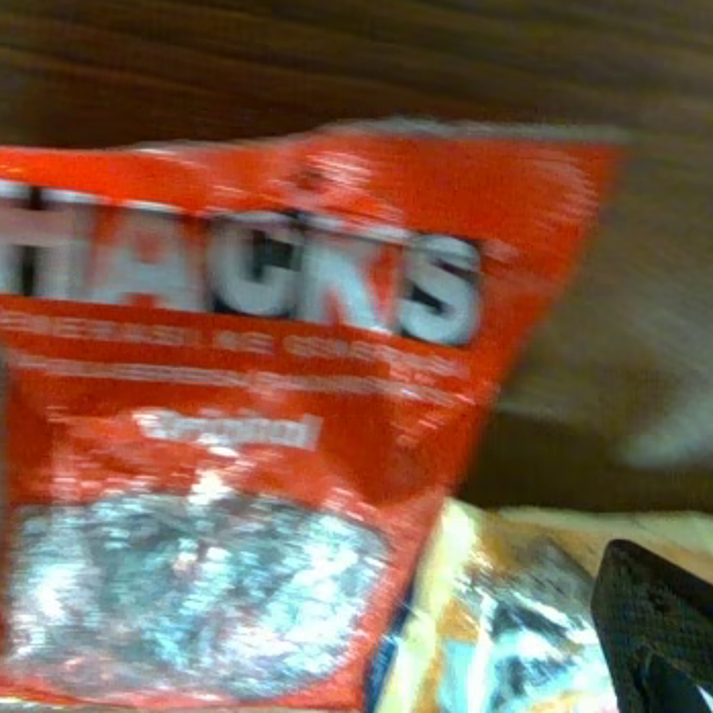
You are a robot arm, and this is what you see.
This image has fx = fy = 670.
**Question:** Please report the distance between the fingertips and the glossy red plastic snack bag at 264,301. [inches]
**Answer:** Estimated at 1.8 in.

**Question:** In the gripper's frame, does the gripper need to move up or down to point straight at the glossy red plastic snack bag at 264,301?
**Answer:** Move up.

